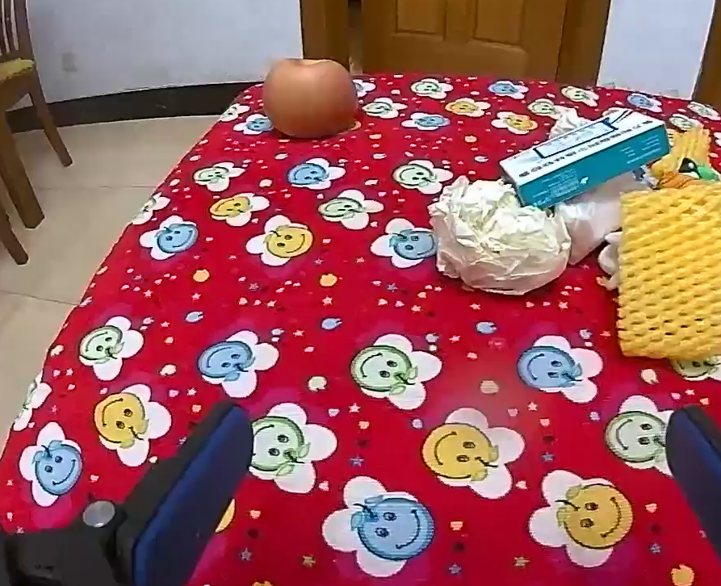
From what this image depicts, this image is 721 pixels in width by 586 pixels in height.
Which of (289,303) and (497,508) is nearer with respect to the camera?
(497,508)

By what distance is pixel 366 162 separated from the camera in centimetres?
34.1

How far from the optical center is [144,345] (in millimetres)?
232

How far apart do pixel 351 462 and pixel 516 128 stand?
0.299 m

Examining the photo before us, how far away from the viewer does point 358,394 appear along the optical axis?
0.679ft

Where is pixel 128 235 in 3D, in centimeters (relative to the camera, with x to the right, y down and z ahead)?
(-15.2, -3.4, 29.6)

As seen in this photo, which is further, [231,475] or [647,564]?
[647,564]

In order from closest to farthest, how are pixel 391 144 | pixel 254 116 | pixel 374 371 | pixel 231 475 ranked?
1. pixel 231 475
2. pixel 374 371
3. pixel 391 144
4. pixel 254 116

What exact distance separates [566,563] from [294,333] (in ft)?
0.504

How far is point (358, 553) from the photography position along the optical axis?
0.515ft

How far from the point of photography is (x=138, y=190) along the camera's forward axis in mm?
1446

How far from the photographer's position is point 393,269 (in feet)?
0.853

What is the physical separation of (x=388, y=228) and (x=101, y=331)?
6.79 inches

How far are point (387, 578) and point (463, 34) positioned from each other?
5.995 ft

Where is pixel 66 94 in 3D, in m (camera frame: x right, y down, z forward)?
(-1.345, -0.818, 1.786)

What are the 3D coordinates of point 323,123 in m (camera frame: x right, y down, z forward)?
(-0.032, -0.129, 0.366)

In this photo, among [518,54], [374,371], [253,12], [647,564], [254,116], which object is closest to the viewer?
[647,564]

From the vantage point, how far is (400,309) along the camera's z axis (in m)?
0.240

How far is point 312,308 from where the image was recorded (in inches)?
9.63

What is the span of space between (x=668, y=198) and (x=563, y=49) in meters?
1.562

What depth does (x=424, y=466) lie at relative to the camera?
18.0cm

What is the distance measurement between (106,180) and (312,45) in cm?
82.9

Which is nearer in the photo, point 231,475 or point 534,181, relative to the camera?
point 231,475
